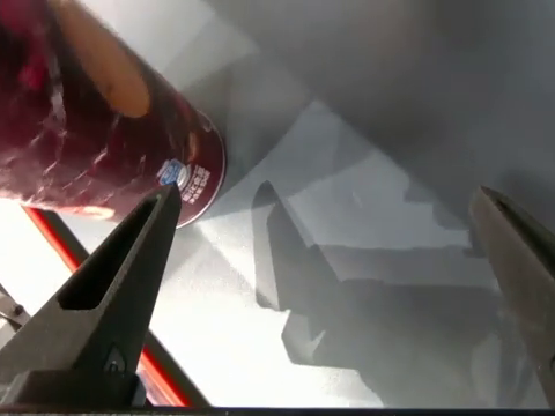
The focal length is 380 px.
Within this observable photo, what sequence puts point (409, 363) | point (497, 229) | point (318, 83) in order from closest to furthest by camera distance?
point (497, 229) → point (409, 363) → point (318, 83)

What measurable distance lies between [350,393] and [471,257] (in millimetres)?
82

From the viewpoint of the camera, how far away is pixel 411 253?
0.170m

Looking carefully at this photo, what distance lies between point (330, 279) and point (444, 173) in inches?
2.89

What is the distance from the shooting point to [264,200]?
19.1 centimetres

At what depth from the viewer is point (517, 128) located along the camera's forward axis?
0.557 ft

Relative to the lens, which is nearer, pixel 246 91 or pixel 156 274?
pixel 156 274

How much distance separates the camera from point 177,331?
19.1cm

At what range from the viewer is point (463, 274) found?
0.536 feet

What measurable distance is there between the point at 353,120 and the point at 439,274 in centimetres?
8.5

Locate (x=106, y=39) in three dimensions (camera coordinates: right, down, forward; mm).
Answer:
(-47, -47, 108)

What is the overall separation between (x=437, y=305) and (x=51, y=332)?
0.147m

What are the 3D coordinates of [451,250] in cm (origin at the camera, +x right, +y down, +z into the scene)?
(7.9, 1.9, 16.7)

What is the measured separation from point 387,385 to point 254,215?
0.326ft

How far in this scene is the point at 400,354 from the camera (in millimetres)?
163

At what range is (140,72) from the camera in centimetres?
12.4

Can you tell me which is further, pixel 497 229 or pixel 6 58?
pixel 497 229

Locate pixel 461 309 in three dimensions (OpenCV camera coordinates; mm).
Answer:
(81, 45, 161)

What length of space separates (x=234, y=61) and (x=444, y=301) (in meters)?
0.164

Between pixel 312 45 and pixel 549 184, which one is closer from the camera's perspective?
pixel 549 184

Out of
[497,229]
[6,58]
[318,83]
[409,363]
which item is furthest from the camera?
[318,83]

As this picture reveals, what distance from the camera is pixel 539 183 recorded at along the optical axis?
0.163m

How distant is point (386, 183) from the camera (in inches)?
7.04
